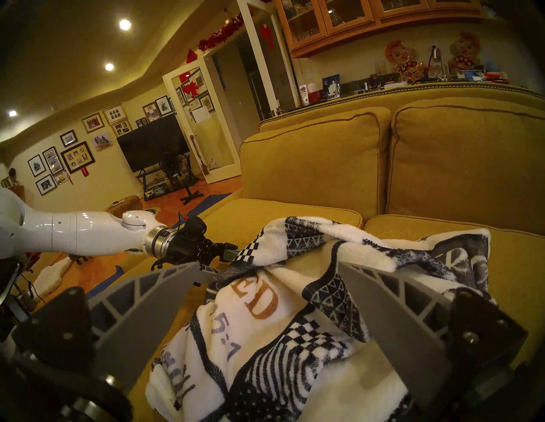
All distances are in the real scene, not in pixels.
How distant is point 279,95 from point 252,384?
225.6 centimetres

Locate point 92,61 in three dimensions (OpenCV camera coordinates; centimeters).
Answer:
(-303.8, -255.4, 274.3)

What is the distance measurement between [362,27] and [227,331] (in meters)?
2.08

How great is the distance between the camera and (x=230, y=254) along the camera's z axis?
0.46m

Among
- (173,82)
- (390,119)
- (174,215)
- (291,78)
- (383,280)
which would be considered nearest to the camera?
(383,280)

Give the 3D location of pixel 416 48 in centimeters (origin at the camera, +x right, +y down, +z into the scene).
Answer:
(123.0, -133.2, 137.2)

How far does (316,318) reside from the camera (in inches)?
8.49

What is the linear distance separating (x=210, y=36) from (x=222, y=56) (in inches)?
18.93

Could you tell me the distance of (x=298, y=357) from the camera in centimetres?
17.1

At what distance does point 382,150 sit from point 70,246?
789mm

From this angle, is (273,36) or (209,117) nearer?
(273,36)

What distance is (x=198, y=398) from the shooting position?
15.4 centimetres

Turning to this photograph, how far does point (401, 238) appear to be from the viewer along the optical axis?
0.41m

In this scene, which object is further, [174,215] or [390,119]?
[174,215]

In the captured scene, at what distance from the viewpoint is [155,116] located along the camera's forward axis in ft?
14.30

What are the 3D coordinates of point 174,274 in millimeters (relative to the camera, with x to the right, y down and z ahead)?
(-39, 28, 83)

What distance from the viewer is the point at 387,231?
0.45 meters

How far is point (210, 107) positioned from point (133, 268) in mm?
3454

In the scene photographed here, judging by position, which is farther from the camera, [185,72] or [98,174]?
[98,174]

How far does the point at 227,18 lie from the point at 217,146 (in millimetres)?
2004

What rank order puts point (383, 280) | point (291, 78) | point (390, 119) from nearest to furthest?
point (383, 280)
point (390, 119)
point (291, 78)

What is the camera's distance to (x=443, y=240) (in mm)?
239

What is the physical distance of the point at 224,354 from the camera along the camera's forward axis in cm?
19.4
